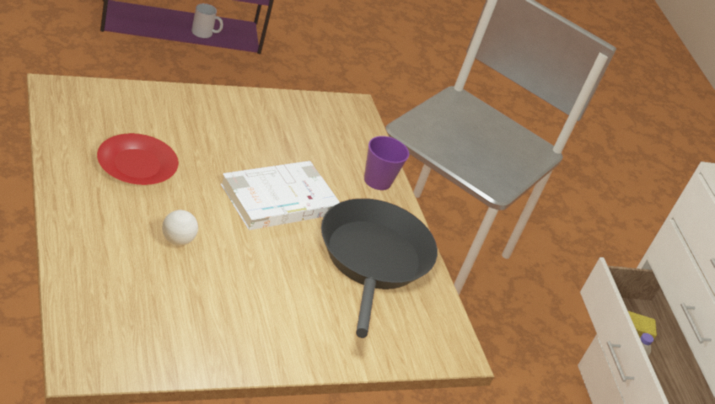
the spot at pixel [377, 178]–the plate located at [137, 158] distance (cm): 50
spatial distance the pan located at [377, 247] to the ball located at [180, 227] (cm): 41
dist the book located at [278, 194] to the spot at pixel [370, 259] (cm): 23
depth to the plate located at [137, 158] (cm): 212
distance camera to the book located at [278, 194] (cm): 211
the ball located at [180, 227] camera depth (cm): 192
